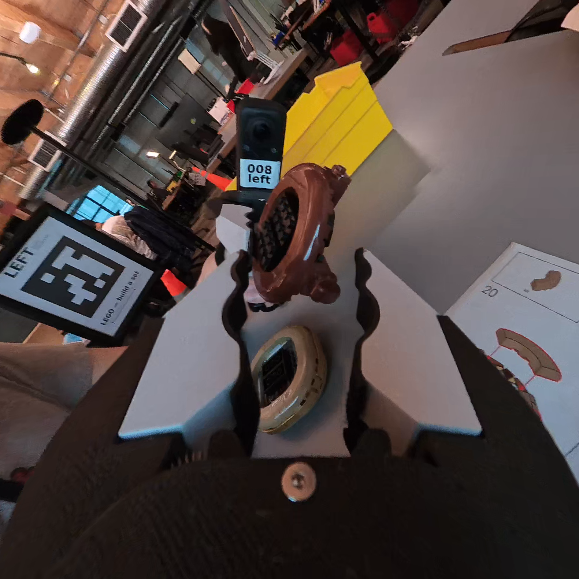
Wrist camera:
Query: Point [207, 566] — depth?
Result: Around 1.7in.
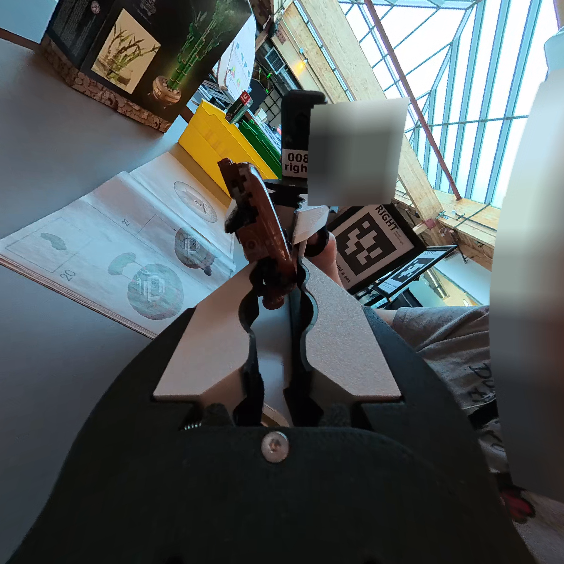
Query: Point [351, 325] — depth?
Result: Around 3.4in.
